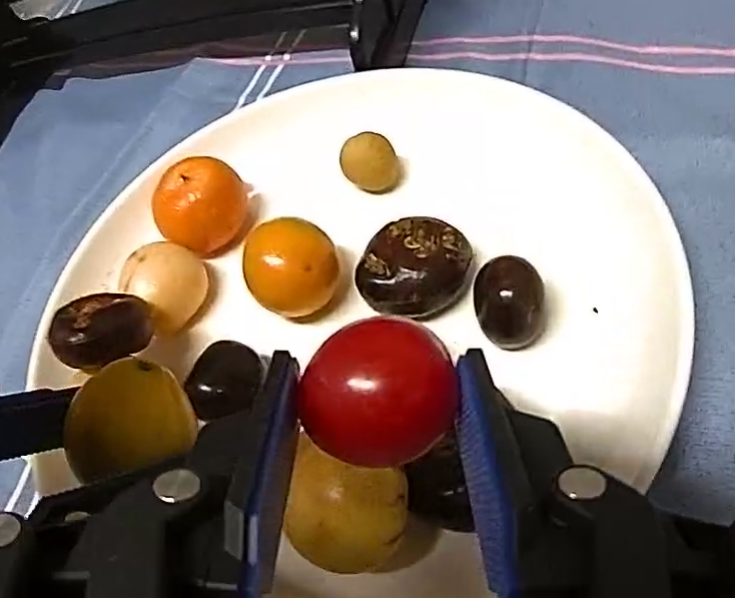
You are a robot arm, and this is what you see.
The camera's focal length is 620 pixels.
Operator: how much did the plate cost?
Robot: Can't tell the plate's price from a photo.
Operator: From this vantage point, how far off is point (482,591)? Roughly is fine. Reply in plain English.
Robot: In camera coordinates, point (482,591) has a depth of 156 millimeters.
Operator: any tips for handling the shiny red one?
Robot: Grip it gently with just enough force to stop it slipping, since it could bruise or split if squeezed.
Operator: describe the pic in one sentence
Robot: A black gripper with blue pads is over a white plate of small round fruits in various colours, set on a blue cloth with pink and white stripes.
